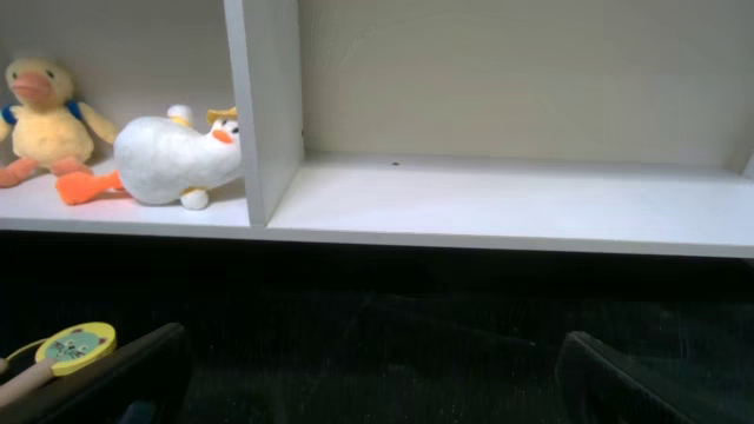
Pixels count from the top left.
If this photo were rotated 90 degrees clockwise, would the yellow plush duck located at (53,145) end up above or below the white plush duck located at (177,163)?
Above

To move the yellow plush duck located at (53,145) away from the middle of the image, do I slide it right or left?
Left

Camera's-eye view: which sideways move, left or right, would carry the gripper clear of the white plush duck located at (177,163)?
Right

